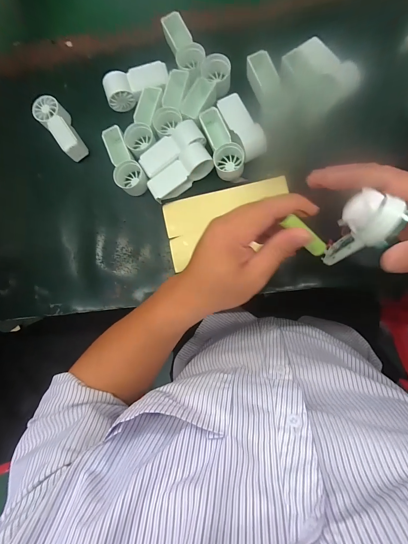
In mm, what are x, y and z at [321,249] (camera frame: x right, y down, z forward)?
(104, -20, 234)

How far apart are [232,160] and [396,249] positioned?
0.836 ft

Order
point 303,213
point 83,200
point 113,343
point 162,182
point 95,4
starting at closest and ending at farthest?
point 303,213 < point 113,343 < point 162,182 < point 83,200 < point 95,4

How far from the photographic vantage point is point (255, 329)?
0.385m

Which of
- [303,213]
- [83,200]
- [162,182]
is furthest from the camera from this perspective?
[83,200]

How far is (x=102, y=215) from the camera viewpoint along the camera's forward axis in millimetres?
399

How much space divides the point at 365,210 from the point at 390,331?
94.3 cm

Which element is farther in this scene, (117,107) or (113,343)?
(117,107)

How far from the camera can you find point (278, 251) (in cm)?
21.9

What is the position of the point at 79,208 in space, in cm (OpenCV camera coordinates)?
(-19.1, -9.7, 40.6)

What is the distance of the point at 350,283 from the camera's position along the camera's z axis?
1.766 ft

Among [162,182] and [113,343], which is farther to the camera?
[162,182]

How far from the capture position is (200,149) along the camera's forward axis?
34.9 cm

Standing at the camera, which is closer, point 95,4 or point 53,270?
point 53,270

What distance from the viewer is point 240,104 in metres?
0.360

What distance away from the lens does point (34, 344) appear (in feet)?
1.848

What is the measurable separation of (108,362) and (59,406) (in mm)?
63

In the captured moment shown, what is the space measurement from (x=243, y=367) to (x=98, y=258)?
0.254 m

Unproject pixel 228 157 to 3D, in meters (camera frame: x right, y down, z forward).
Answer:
(0.034, -0.161, 0.372)

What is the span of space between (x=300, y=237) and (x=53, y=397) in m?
0.303

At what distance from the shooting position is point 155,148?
36.2cm

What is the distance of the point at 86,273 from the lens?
15.32 inches

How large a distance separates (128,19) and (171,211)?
456 millimetres
